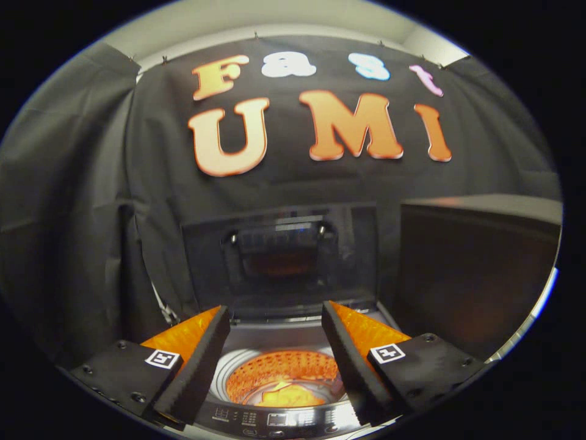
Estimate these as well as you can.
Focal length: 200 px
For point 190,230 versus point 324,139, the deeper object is point 324,139.
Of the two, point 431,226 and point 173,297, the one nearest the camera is point 431,226.
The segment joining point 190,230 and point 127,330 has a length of 64.6 cm.
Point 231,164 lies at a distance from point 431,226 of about 65.7 cm.
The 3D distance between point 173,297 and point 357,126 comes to 110.5 cm.
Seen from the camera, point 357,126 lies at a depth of 64.6 cm.
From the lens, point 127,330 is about 45.4 cm away.
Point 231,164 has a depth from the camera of 68.3 cm.
